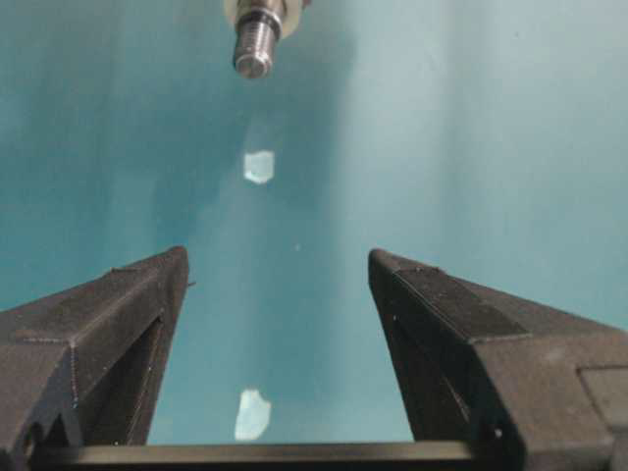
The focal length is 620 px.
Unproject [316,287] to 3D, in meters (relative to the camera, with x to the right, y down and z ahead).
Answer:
(0.005, 0.020, 0.222)

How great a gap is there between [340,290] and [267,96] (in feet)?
0.269

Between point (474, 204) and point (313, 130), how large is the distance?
6.8 centimetres

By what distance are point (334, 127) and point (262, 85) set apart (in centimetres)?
3.3

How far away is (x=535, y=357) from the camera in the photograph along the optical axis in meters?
0.082

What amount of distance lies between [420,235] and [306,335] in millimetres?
57

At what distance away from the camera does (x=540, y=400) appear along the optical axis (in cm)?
7.5

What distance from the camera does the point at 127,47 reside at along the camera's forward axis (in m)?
0.250

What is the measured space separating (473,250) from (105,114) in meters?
0.148

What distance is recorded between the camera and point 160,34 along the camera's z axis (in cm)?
25.3

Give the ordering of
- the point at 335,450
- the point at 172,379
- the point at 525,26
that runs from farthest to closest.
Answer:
the point at 525,26, the point at 172,379, the point at 335,450

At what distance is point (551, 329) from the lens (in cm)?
8.9

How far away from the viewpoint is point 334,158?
0.240 m

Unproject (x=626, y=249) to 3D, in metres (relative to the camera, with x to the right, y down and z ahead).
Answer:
(0.125, 0.007, 0.239)

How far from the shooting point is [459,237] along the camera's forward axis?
0.767ft

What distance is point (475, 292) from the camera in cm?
11.1

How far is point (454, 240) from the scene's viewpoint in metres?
0.233

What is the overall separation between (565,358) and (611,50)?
0.235 metres

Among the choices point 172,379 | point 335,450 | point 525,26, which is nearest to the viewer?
point 335,450

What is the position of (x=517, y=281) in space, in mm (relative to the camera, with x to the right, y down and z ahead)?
(80, 18, 231)

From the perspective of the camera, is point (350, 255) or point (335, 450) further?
point (350, 255)

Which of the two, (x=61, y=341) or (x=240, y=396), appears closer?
(x=61, y=341)
